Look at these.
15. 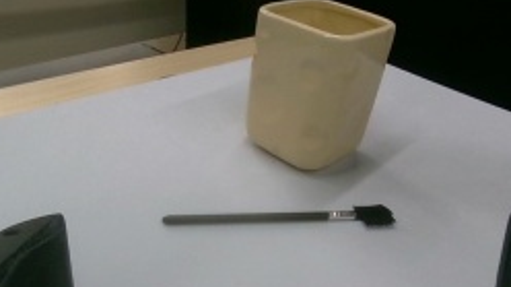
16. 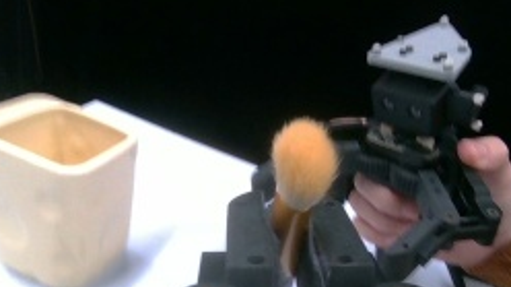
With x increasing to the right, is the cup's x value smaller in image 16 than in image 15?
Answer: Yes
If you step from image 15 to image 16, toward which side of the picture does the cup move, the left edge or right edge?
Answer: Left edge
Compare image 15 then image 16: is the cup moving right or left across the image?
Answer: Left
